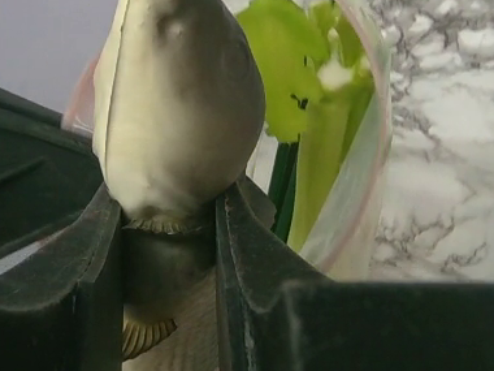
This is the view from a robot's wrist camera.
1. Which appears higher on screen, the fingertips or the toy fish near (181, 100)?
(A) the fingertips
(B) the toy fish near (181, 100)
B
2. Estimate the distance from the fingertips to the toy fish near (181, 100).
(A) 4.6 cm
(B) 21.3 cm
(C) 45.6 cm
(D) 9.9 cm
A
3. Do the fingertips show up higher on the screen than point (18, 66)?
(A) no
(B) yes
A
